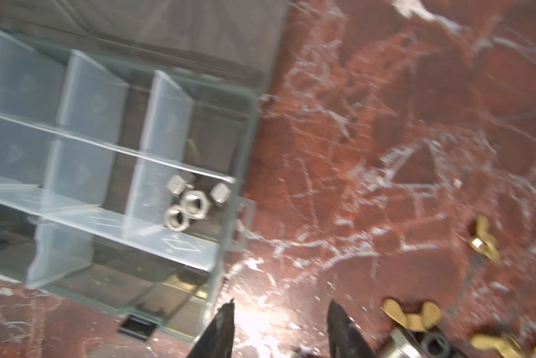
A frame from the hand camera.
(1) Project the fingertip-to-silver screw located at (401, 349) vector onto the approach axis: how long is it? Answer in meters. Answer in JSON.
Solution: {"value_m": 0.048}
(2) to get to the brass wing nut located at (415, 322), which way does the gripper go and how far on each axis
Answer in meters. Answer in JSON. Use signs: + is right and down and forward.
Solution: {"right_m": 0.127, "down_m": 0.099, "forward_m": 0.061}
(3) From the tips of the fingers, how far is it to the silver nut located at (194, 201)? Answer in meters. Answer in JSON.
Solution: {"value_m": 0.141}
